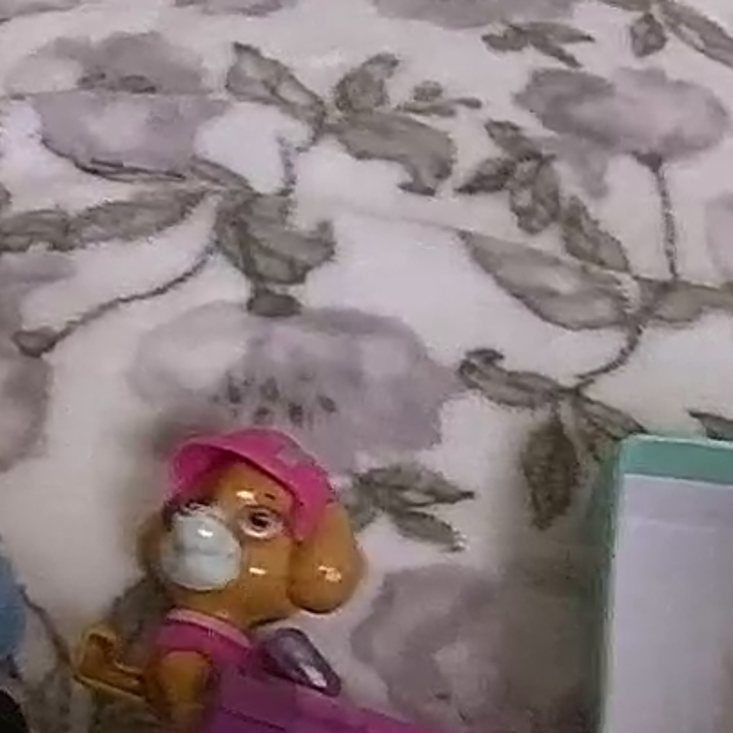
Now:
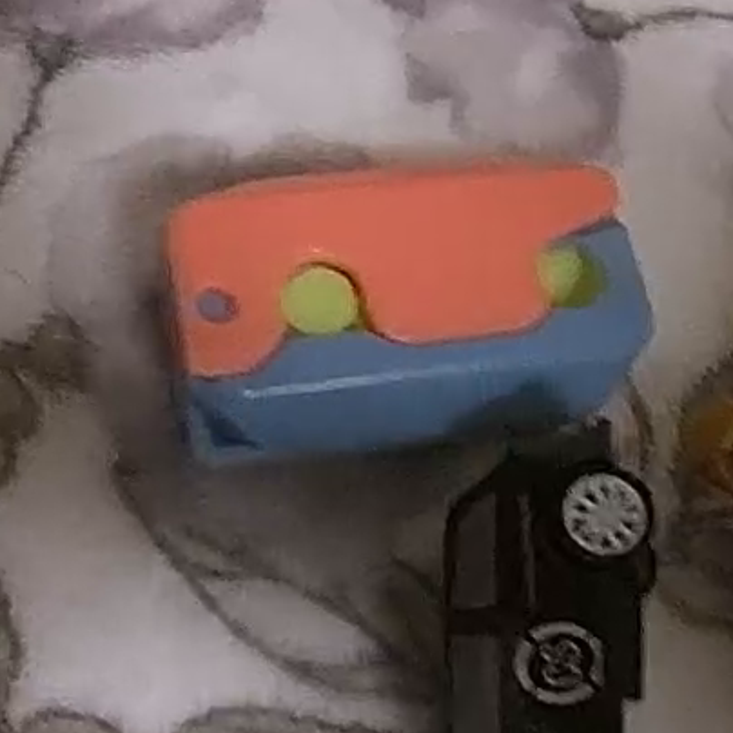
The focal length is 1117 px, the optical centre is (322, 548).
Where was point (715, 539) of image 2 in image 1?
[124, 730]
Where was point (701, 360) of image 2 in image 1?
[111, 590]
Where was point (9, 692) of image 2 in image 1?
out of view
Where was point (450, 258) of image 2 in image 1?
out of view
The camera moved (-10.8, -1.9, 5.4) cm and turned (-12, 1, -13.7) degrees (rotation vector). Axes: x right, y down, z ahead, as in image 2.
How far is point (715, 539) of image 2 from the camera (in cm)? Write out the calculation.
Match in image 1: (124, 730)
Lens distortion: too large to triangulate
Depth ≈ 16.9 cm
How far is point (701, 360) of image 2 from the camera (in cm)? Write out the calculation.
Match in image 1: (111, 590)
Lens distortion: too large to triangulate
Depth ≈ 17.7 cm
